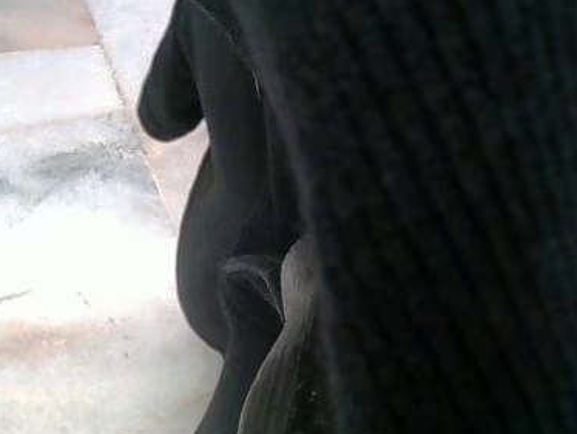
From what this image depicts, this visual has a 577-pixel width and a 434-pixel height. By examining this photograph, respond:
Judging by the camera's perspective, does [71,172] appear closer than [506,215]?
No

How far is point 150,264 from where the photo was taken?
768mm

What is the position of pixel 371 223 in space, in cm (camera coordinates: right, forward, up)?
(0.8, 5.9, -0.1)

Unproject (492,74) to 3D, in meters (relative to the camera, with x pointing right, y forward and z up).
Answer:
(0.019, 0.055, 0.013)

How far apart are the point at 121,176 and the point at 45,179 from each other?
89 mm

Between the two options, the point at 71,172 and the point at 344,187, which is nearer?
the point at 344,187

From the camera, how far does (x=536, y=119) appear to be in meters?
0.056

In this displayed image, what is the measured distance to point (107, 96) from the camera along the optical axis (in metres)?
0.860

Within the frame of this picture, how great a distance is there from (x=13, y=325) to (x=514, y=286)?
29.56 inches

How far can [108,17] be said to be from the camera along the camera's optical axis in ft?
3.005

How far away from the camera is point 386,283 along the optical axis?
6.0 cm

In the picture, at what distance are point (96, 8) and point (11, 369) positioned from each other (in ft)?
1.677

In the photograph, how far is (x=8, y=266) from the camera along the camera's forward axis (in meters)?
0.753

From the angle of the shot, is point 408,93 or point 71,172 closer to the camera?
point 408,93

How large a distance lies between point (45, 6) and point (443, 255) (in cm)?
97.5

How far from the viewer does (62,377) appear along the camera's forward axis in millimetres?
706

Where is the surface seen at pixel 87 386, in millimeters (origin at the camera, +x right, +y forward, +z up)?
(-215, 704, -183)

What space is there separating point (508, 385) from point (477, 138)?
2.3 centimetres

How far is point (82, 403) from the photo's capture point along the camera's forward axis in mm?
696

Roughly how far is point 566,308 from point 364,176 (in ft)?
0.074

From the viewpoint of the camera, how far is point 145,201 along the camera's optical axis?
801 mm
